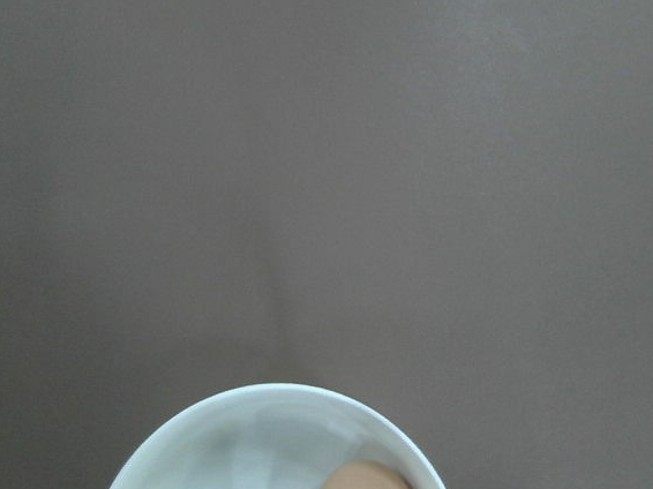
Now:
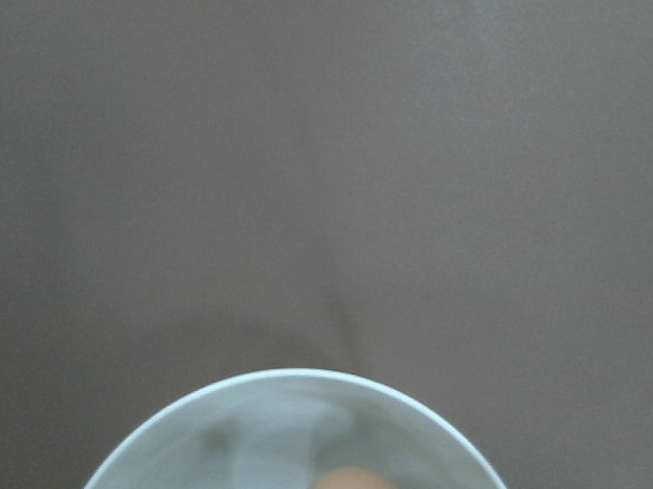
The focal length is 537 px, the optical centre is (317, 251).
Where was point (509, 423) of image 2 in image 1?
[458, 435]
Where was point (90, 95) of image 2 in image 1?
[130, 151]
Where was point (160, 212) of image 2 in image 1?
[183, 250]
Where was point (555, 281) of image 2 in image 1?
[501, 320]
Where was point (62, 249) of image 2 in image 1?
[102, 277]
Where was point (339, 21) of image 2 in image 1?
[335, 98]
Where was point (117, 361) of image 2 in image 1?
[142, 370]
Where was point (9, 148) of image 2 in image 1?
[62, 192]
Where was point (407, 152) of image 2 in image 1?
[386, 209]
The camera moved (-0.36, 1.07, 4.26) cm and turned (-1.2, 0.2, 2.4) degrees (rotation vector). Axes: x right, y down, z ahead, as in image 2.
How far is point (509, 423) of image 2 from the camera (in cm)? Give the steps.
Same point in image 1: (458, 435)
Lens distortion: small
Without the rotation = (458, 435) rotated by (1.2, -0.2, -2.4) degrees = (462, 416)
Shift in x = 462 - 509 = -47 px
Pixels from centre = 462 - 317 = 145 px
Depth = (focal length * move right - pixels from centre * move ahead) / shift = (537 * (-0.36) - 145 * 4.26) / (-47) = (-193.32 - 617.7) / (-47) = -811.02 / (-47) = 17.3 cm
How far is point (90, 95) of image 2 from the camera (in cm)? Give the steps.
Same point in image 1: (130, 151)
Lens distortion: small
Without the rotation = (130, 151) rotated by (1.2, -0.2, -2.4) degrees = (123, 147)
Shift in y = 147 - 95 = 52 px
Pixels from centre = 147 - 251 = -104 px
Depth = (focal length * move down - pixels from centre * move ahead) / shift = (537 * 1.07 - (-104) * 4.26) / 52 = (574.59 - (-443.04)) / 52 = 1017.63 / 52 = 19.6 cm
